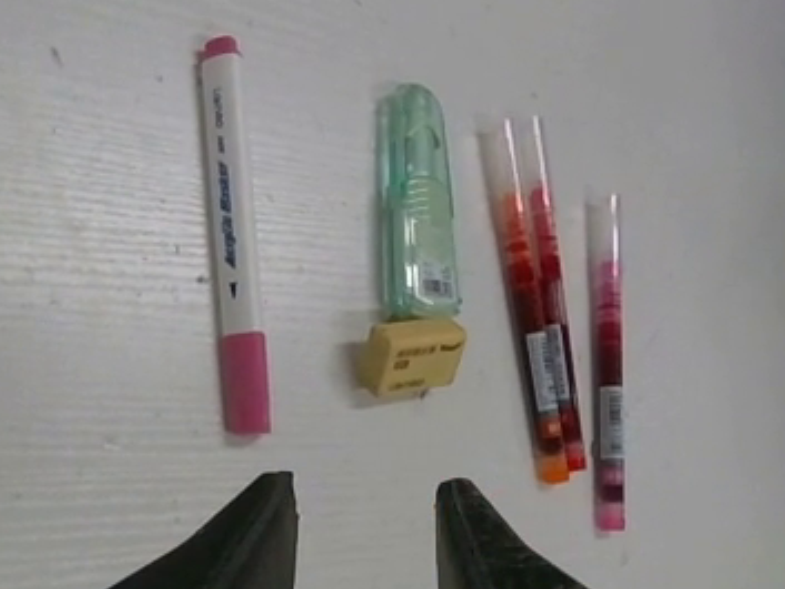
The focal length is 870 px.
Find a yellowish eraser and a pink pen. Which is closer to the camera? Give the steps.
Yellowish eraser: pixel (412, 356), depth: about 28.1 cm
Pink pen: pixel (608, 365), depth: about 35.7 cm
Comparison: 28.1 < 35.7
Closer to the camera: yellowish eraser
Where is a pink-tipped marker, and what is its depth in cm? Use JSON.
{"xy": [230, 232], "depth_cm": 25.8}
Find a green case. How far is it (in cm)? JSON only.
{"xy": [414, 207], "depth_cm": 29.6}
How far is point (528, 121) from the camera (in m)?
0.351
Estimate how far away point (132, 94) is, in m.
0.253
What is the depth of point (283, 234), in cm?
27.8
